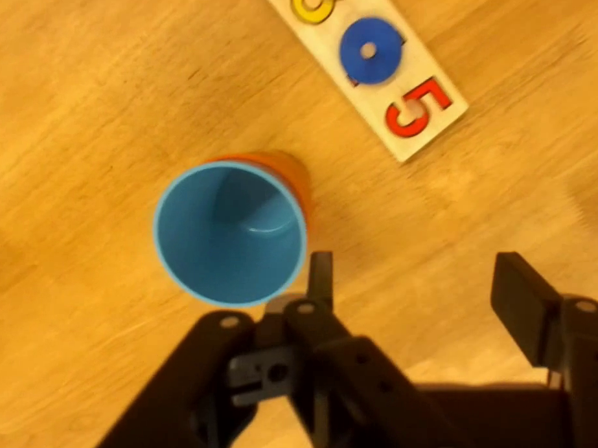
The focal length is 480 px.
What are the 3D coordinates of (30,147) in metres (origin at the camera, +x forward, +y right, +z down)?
(0.352, -0.189, -0.054)

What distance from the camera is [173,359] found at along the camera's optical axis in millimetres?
103

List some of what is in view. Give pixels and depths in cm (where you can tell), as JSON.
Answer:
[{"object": "blue disc", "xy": [371, 50], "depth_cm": 28.2}, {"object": "orange cup", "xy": [294, 177]}, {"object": "blue cup", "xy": [230, 235], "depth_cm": 32.5}]

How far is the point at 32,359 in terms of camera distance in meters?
0.411

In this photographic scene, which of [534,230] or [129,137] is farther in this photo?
[129,137]

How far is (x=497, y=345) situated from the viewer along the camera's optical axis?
1.133ft

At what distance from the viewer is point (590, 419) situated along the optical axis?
7.2 cm

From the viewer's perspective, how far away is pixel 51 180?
0.358 meters

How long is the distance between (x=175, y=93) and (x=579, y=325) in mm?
283

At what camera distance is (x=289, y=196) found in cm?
24.3

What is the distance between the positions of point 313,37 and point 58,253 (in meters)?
0.249

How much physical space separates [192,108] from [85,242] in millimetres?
134

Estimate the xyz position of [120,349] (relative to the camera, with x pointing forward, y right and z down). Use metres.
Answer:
(0.394, -0.143, 0.102)

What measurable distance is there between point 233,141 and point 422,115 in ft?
0.414

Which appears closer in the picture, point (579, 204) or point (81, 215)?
point (579, 204)

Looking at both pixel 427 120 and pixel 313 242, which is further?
pixel 313 242

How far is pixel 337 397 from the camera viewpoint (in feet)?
0.304

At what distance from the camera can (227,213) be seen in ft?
1.092
